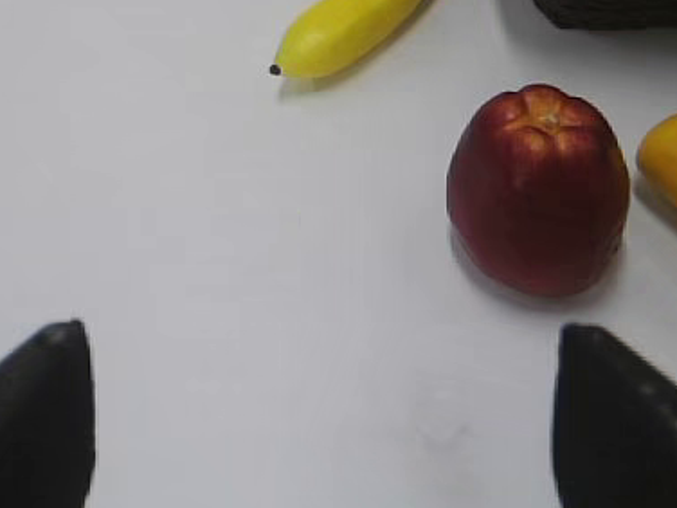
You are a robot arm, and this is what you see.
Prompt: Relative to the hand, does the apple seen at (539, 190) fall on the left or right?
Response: Right.

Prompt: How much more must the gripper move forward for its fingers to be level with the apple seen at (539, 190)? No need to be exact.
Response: 0.19 m.

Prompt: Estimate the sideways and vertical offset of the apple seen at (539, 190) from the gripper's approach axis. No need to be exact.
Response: 0.08 m right / 0.06 m down.

